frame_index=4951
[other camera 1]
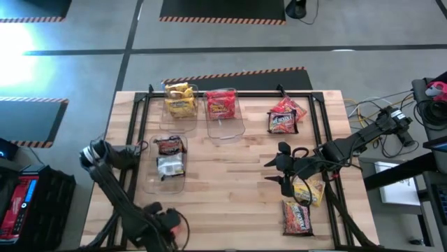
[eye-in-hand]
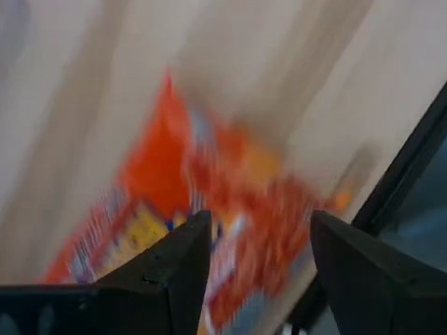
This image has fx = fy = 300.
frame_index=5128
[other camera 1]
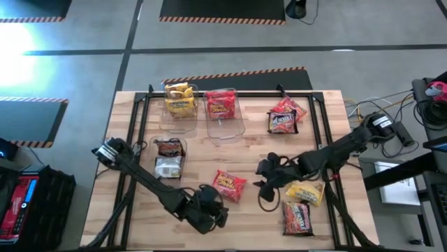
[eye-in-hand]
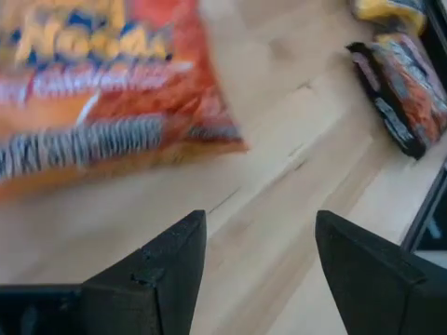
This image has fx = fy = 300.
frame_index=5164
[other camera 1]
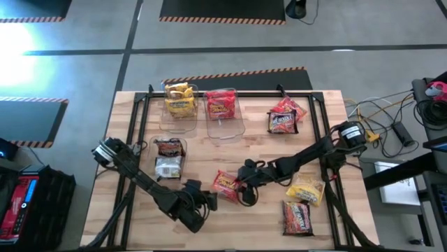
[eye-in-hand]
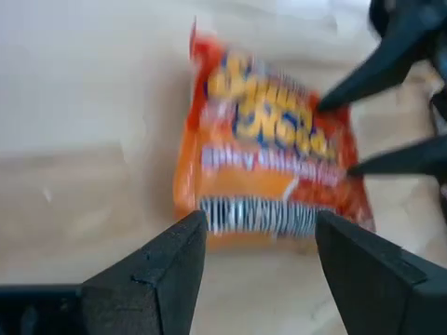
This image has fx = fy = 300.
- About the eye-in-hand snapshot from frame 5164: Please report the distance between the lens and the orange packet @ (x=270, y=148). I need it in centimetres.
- 14.3 cm.
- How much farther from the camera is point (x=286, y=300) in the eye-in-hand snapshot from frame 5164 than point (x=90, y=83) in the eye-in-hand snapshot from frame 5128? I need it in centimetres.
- 4.5 cm.
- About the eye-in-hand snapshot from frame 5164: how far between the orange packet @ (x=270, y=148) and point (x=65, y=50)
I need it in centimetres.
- 10.5 cm.
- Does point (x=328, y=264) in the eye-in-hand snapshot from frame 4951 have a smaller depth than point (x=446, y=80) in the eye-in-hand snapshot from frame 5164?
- Yes.
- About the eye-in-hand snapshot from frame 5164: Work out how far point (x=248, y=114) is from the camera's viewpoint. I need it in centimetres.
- 14.2 cm.
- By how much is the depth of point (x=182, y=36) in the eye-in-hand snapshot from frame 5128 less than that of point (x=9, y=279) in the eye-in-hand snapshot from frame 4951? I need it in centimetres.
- 3.3 cm.
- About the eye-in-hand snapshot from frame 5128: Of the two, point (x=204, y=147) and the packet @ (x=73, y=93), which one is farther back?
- Point (x=204, y=147).
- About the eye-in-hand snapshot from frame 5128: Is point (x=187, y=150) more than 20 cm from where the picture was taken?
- No.
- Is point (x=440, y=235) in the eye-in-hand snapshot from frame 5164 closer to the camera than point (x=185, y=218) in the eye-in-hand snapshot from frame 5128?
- No.
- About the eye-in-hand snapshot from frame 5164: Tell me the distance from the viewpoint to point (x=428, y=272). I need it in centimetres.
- 6.0 cm.
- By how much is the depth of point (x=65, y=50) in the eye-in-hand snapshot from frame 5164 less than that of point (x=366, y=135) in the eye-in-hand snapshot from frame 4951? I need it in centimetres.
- 3.9 cm.
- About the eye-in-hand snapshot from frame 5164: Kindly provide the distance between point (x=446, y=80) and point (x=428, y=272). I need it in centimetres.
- 15.4 cm.
